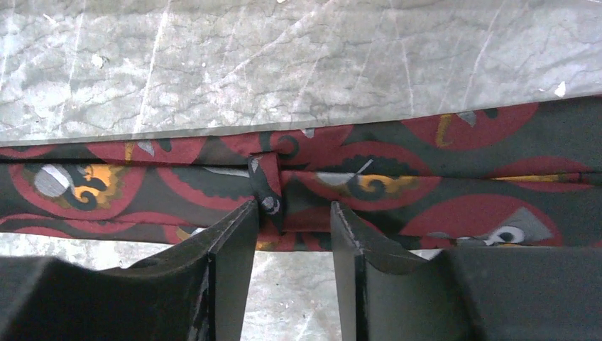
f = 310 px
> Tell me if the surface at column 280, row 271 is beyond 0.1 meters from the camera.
Yes.
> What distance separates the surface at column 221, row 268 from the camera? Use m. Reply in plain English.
The surface at column 221, row 268 sits about 0.095 meters away.
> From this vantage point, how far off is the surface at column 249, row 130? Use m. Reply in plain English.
Its depth is about 0.157 meters.
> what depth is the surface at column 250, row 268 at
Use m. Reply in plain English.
The camera is 0.141 meters from the surface at column 250, row 268.
